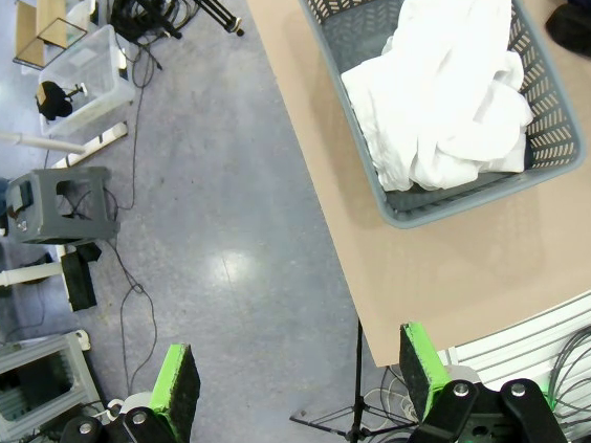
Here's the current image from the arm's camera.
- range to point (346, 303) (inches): 54
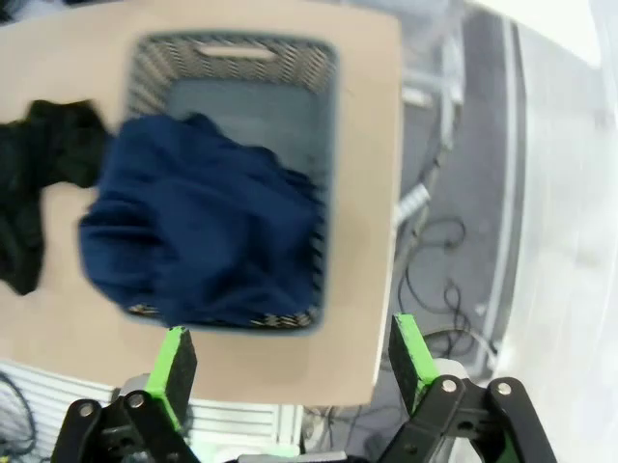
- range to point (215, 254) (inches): 10
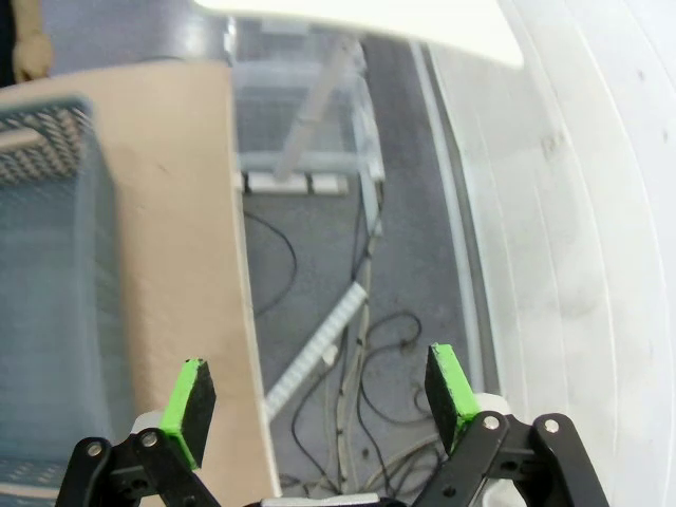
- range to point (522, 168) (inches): 47
